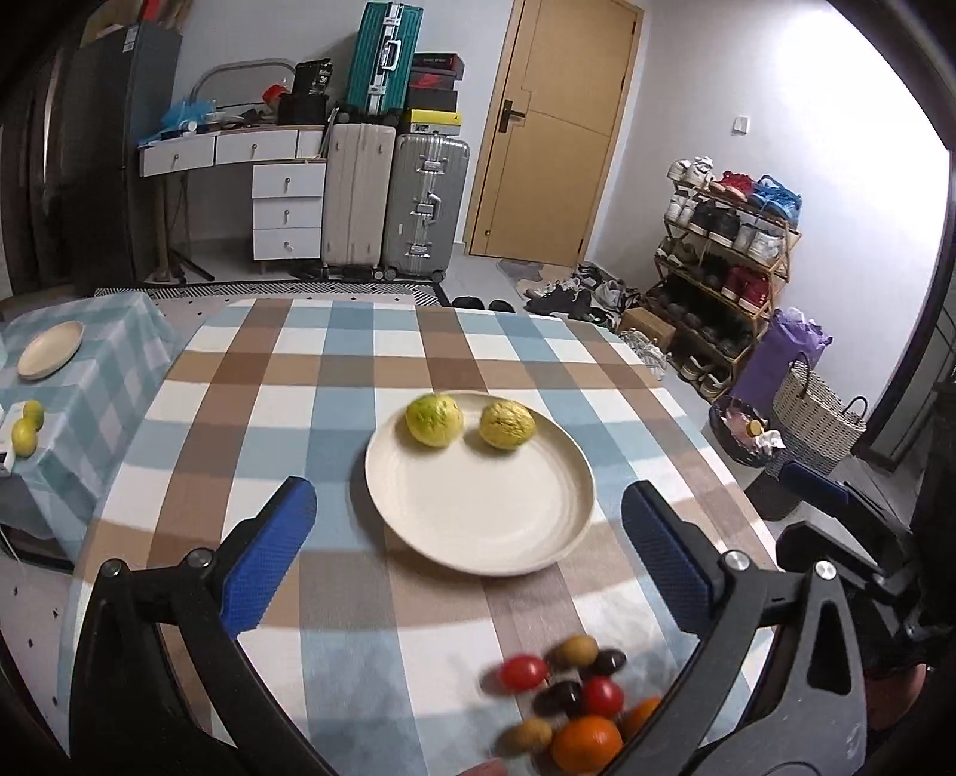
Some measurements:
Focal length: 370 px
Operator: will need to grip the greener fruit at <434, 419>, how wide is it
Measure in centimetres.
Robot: About 5.0 cm.
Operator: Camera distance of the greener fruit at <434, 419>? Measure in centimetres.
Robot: 31.4 cm, roughly.
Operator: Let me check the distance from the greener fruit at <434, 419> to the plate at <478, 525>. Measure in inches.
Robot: 3.8 in
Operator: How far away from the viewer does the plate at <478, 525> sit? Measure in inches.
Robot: It's 11.0 in away.
